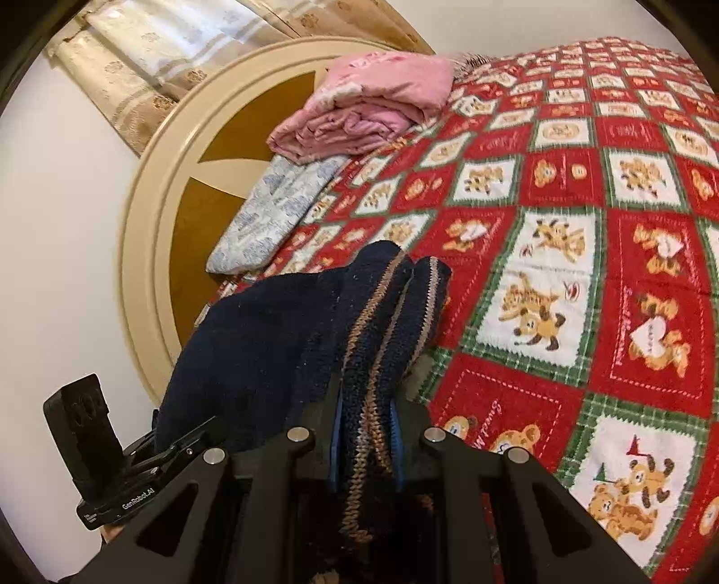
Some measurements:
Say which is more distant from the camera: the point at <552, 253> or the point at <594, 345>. The point at <552, 253> is the farther one.
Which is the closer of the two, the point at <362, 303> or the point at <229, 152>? The point at <362, 303> sits closer.
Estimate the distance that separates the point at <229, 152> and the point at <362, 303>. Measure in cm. Approximately 85.3 cm.
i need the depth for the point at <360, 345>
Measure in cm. Somewhere near 11.8 cm.
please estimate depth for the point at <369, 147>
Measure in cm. 60.9 cm, roughly.
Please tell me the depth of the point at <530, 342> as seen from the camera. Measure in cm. Roughly 15.6 cm.
